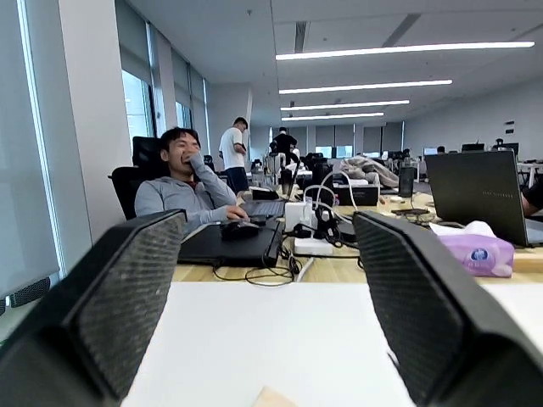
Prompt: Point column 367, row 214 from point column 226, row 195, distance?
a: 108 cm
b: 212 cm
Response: a

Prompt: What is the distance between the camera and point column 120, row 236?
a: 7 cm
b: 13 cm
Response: a

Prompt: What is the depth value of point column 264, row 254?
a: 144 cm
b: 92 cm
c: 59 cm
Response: c

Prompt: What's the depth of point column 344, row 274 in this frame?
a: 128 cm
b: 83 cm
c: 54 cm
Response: c

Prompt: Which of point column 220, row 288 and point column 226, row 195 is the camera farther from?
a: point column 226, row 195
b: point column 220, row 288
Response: a

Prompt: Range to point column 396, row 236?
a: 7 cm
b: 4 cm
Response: a

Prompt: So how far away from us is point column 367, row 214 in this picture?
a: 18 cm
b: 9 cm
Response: b

